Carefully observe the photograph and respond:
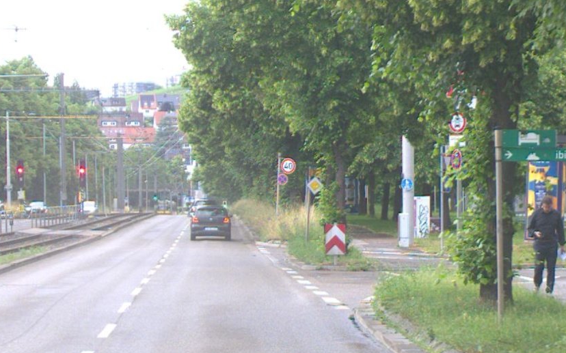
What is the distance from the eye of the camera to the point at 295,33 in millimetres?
60170

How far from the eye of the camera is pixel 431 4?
27543 millimetres

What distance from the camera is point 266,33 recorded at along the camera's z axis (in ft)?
197

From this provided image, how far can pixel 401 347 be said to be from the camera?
27.2 meters

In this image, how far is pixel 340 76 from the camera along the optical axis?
198 ft
